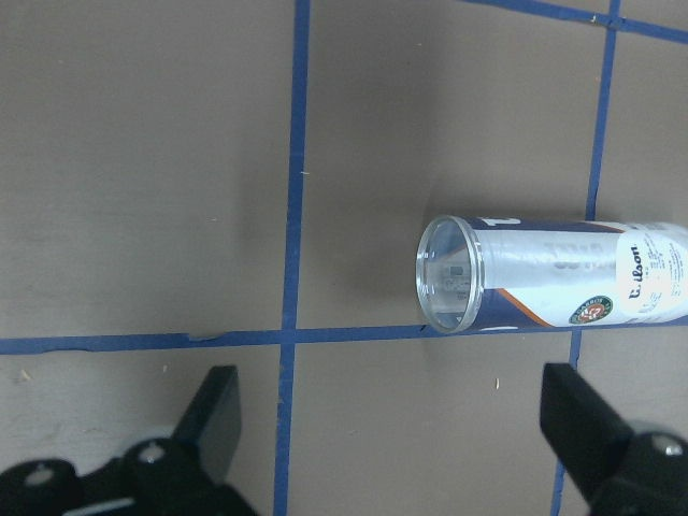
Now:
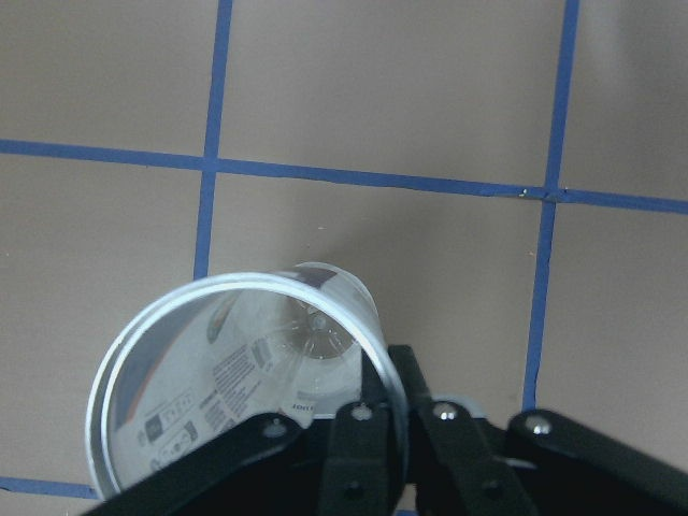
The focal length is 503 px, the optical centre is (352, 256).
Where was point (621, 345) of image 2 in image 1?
[657, 163]
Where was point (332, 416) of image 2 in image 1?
on the gripper
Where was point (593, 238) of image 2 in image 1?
[643, 66]
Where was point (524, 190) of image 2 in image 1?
[593, 16]
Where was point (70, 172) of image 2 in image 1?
out of view
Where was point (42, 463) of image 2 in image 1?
[130, 311]
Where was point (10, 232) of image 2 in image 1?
[61, 30]
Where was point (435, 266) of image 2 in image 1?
[522, 87]
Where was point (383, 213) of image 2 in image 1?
[477, 31]
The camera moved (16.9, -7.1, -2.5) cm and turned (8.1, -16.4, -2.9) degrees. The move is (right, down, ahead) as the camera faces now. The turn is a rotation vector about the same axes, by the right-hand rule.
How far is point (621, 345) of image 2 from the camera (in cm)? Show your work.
Same point in image 1: (657, 163)
Lens distortion: small
Without the rotation = (657, 163) rotated by (-8.1, 16.4, 2.9) degrees = (899, 244)
Parallax in x = 899 - 621 = 278 px
Pixels from centre = 899 - 352 = 547 px
Depth = (focal length * move right - pixels from centre * move ahead) / parallax = (503 * 16.9 - 547 * (-2.5)) / 278 = (8500.7 - (-1367.5)) / 278 = 9868.2 / 278 = 35.5 cm
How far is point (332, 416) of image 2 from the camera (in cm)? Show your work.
Same point in image 1: it moves with the camera, so can't triangulate
Estimated depth ~ 11.6 cm
